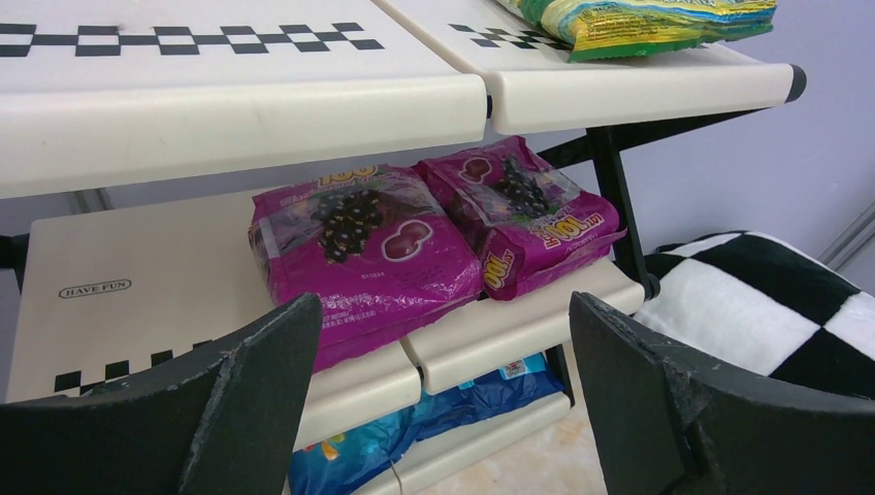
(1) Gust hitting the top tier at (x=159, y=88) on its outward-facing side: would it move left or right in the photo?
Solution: Right
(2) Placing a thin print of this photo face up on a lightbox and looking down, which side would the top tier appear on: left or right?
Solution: Left
